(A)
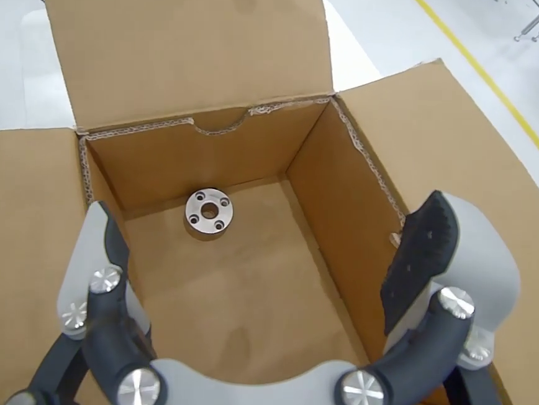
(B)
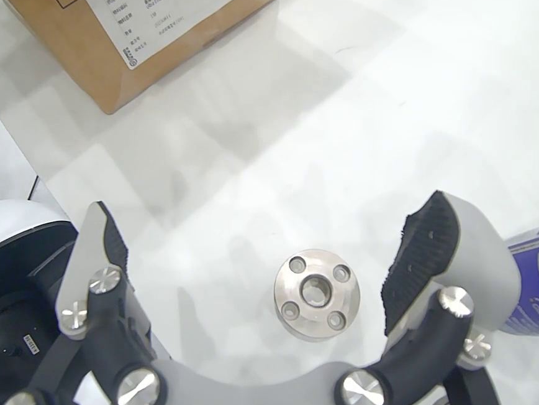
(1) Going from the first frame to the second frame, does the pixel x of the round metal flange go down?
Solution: no
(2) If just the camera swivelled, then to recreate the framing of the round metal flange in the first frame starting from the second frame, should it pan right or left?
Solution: right
